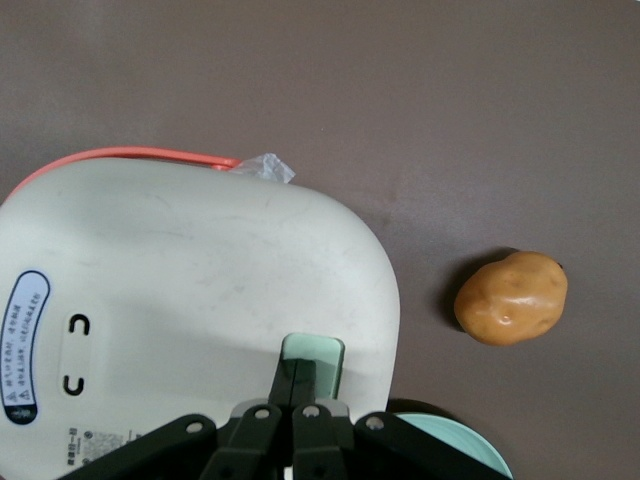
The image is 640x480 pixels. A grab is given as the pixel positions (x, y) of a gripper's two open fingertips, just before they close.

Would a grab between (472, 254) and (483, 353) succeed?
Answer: Yes

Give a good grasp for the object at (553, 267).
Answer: [[499, 243], [528, 343]]

